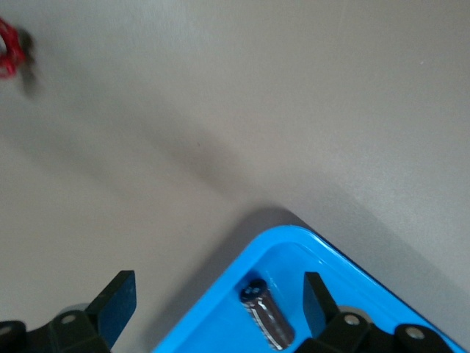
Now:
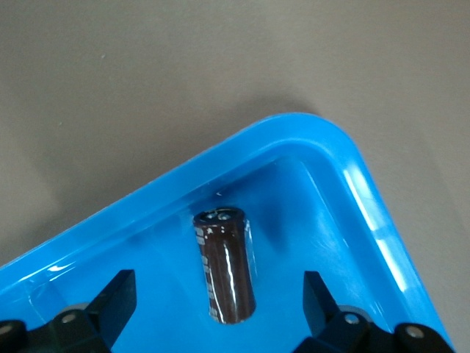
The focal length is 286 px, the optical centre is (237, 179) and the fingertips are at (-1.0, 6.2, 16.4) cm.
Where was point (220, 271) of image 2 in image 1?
[267, 322]
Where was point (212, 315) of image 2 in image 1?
[271, 348]
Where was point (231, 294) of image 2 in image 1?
[277, 332]
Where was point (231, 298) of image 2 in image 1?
[278, 335]
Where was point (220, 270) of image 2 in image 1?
[266, 321]
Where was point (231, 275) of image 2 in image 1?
[273, 322]
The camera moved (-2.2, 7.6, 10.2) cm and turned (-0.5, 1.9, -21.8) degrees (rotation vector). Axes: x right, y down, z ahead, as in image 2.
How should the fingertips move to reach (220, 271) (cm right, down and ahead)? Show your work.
Match in image 1: (267, 322)
Lens distortion: small
Without the rotation = (267, 322) rotated by (0.5, -1.9, 21.8) degrees = (203, 318)
Parallax in y = 318 − 271 = 47 px
Pixels from centre = 318 − 179 = 139 px
Depth = (focal length × move down − pixels from centre × move ahead) ÷ parallax = (286 × 7.6 − 139 × 10.2) ÷ 47 = (2173.6 − 1417.8) ÷ 47 = 755.8 ÷ 47 = 16.1 cm
Right of the camera = (x − centre x) × depth ÷ focal length = (220 − 237) × 16.1 ÷ 286 = -1.0 cm
Down from the camera = (y − centre y) × depth ÷ focal length = (271 − 179) × 16.1 ÷ 286 = 5.2 cm
From the fingertips = (right, down, depth) − fingertips = (-1.0, 5.2, 16.1) − (-1.0, 6.2, 16.4) = (0.0, -1.0, -0.3) cm
If I closed now, would that point be between the fingertips? maybe
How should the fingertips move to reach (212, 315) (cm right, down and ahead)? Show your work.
Match in image 1: (271, 348)
Lens distortion: small
Without the rotation = (271, 348) rotated by (0.5, -1.9, 21.8) degrees = (197, 344)
Parallax in y = 344 − 315 = 29 px
Pixels from centre = 344 − 179 = 165 px
Depth = (focal length × move down − pixels from centre × move ahead) ÷ parallax = (286 × 7.6 − 165 × 10.2) ÷ 29 = (2173.6 − 1683) ÷ 29 = 490.6 ÷ 29 = 16.9 cm
Right of the camera = (x − centre x) × depth ÷ focal length = (212 − 237) × 16.9 ÷ 286 = -1.5 cm
Down from the camera = (y − centre y) × depth ÷ focal length = (315 − 179) × 16.9 ÷ 286 = 8.0 cm
From the fingertips = (right, down, depth) − fingertips = (-1.5, 8.0, 16.9) − (-1.0, 6.2, 16.4) = (-0.5, 1.8, 0.5) cm
If I closed now, would that point be between the fingertips? no
